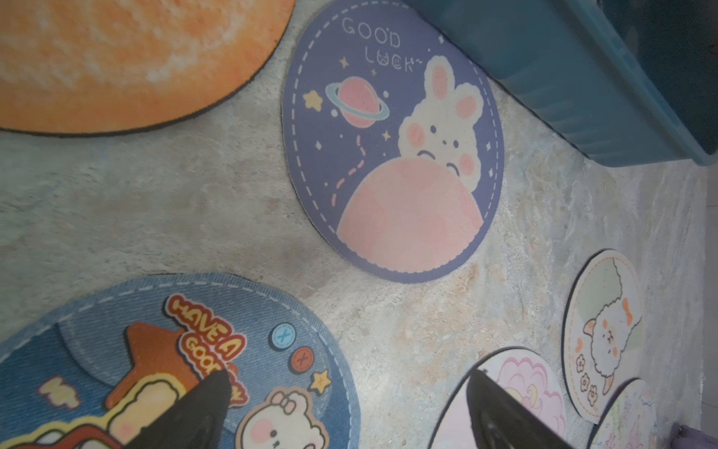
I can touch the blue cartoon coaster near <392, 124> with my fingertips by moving 0.03 m to the right, 0.07 m up and 0.11 m forward.
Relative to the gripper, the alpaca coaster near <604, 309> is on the right.
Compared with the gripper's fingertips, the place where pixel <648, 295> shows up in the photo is higher.
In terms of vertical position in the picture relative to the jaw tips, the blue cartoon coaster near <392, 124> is further up.
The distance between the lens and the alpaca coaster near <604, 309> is 0.28 m.
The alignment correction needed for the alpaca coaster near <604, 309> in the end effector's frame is 0.28 m to the right and 0.11 m down.
